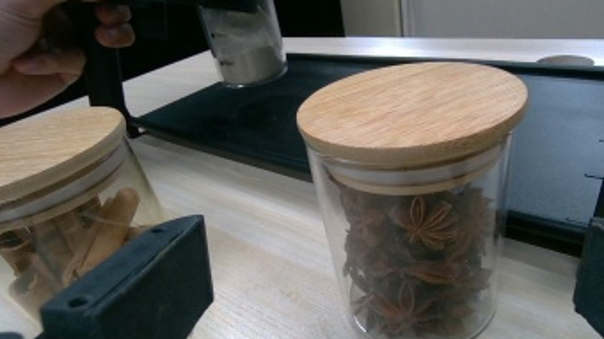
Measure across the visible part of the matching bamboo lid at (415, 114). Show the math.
Real size ≈ 7.2 cm
Opposite edges: (297, 114), (523, 114)
Size in pixels = 523 − 297 = 226 px
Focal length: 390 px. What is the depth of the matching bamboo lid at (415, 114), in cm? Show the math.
Depth = focal length × real size ÷ size in pixels = 390 × 7.2 ÷ 226 = 12.4 cm
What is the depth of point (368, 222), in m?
0.13
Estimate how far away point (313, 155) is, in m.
0.13
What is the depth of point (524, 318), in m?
0.16
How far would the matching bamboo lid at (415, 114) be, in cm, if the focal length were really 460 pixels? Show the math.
Depth = focal length × real size ÷ size in pixels = 460 × 7.2 ÷ 226 = 14.7 cm
